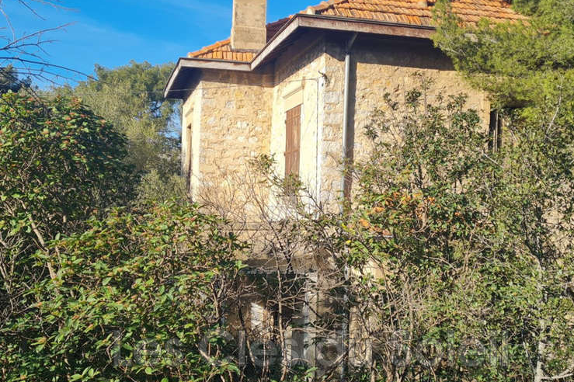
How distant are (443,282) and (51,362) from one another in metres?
2.88

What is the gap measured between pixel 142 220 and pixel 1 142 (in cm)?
126

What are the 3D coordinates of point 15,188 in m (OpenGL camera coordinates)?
(-2.02, 0.02, -4.95)

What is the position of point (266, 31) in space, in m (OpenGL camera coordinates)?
(-0.36, 2.80, -11.50)

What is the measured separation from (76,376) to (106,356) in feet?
1.17

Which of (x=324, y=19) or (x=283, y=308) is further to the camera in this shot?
(x=324, y=19)

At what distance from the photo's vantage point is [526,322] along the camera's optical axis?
4616 millimetres

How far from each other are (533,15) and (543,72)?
153 centimetres

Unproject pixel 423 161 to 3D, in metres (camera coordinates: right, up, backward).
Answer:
(1.21, 0.26, -5.76)

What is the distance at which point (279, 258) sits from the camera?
4.91 m

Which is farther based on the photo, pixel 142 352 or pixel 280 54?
pixel 280 54

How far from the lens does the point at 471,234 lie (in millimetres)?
5112

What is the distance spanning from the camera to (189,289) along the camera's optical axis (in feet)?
13.8

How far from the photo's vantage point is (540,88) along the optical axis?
7.64 meters

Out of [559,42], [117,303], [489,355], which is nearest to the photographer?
[117,303]

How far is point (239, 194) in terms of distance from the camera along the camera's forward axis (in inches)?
305

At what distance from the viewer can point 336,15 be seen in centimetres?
816

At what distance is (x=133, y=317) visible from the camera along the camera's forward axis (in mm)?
4048

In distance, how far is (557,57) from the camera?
25.4 ft

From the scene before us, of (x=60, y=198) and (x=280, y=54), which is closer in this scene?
(x=60, y=198)

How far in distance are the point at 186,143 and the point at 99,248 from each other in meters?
9.35

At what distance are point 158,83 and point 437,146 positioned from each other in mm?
27544

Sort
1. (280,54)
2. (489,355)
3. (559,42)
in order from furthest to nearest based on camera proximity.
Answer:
(280,54)
(559,42)
(489,355)
